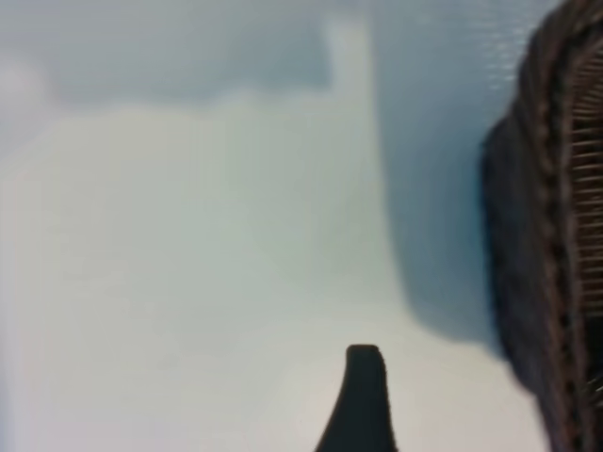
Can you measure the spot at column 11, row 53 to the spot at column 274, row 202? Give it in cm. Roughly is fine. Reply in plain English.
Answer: ~11 centimeters
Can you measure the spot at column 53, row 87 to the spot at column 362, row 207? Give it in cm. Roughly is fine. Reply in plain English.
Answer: ~13 centimeters
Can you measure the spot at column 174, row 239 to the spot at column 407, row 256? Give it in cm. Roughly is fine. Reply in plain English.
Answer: ~10 centimeters
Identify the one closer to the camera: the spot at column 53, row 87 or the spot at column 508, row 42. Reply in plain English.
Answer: Looks like the spot at column 53, row 87.
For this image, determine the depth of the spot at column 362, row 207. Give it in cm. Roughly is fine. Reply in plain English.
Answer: About 21 centimeters.
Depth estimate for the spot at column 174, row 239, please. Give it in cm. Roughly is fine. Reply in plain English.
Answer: Roughly 20 centimeters.
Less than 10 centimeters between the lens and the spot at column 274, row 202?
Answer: No.
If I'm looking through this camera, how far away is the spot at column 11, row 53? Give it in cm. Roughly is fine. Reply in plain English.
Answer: Close to 18 centimeters.
